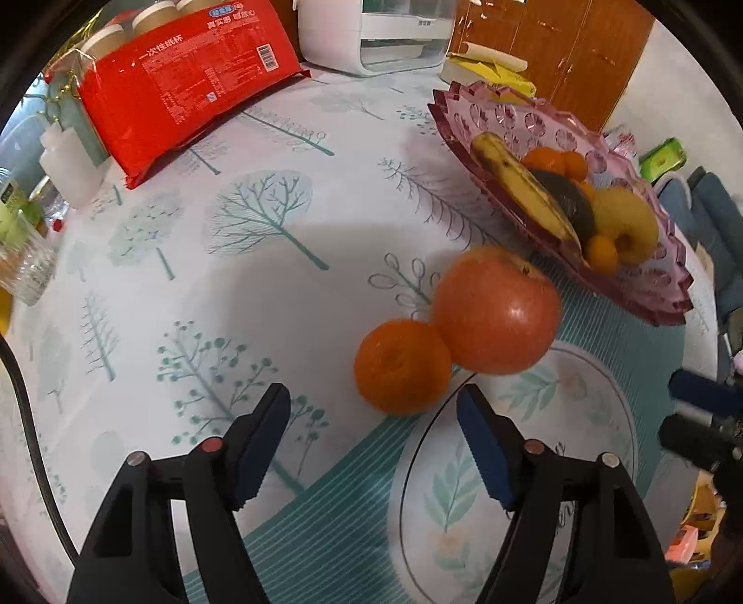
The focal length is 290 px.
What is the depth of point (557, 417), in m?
0.144
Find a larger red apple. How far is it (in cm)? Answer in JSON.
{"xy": [497, 311], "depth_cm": 11.3}
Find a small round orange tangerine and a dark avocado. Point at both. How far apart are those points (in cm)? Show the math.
Small round orange tangerine: pixel (402, 367), depth ≈ 11.7 cm
Dark avocado: pixel (569, 200), depth ≈ 15.3 cm
Difference in the image plane ≈ 16.3 cm
Depth difference = 15.3 - 11.7 = 3.6 cm
Total distance = √(difference in the image plane² + depth difference²) = √(16.3² + 3.6²) = 16.7 cm
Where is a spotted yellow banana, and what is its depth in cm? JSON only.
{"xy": [525, 191], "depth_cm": 13.2}
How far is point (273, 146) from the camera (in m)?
0.231
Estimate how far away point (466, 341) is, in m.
0.123
